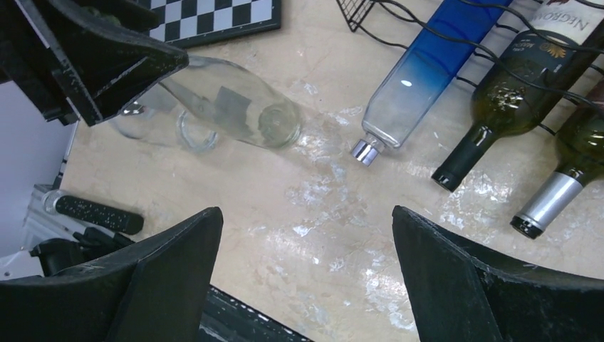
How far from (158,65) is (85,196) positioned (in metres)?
0.54

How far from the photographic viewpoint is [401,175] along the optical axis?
1.351 feet

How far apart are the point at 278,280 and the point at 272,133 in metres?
0.22

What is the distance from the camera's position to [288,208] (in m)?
0.47

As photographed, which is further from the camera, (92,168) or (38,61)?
(92,168)

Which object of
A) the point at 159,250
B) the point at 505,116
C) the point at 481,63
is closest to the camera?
the point at 159,250

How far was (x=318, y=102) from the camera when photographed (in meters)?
0.46

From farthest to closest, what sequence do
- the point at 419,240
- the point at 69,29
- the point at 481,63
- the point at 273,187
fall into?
the point at 273,187 > the point at 481,63 > the point at 69,29 > the point at 419,240

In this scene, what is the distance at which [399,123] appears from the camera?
0.34 metres

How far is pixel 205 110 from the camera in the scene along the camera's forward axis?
0.31 m

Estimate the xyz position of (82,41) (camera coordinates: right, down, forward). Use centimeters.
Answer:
(-12.7, -7.5, 17.2)

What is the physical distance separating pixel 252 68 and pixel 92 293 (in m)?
0.49

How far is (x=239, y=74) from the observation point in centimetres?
32.7

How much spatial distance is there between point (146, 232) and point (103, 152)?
0.643ft

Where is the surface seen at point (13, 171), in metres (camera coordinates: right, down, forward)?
(-0.601, -0.008, 0.625)

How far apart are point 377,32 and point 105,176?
0.56 m

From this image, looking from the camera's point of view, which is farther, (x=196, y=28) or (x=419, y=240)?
(x=196, y=28)

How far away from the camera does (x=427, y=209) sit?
0.40 metres

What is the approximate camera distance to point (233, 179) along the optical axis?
503 mm

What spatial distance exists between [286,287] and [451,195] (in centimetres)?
26.4

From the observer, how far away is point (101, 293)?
0.217 ft

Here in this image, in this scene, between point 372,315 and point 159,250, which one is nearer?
point 159,250

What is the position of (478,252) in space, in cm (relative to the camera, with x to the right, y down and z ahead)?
(4.8, 2.2, 8.6)
